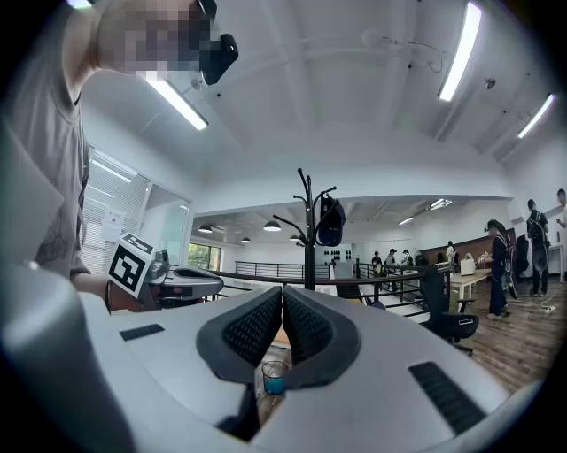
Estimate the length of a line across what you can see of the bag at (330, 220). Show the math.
Real size ≈ 12.4 cm
Edges: (321, 219), (344, 222)
Size in the image = √((344 − 321)² + (222 − 219)²) = 23 px
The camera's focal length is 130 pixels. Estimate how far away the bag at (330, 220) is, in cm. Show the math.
Distance from the camera = focal length × real size ÷ size in the image = 130 × 12.4 ÷ 23 = 70.1 cm
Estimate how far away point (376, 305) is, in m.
1.011
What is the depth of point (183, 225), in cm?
245.5
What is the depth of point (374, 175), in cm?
180.2
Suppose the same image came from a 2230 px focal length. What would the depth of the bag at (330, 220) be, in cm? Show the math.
Distance from the camera = focal length × real size ÷ size in the image = 2230 × 12.4 ÷ 23 = 1202.3 cm
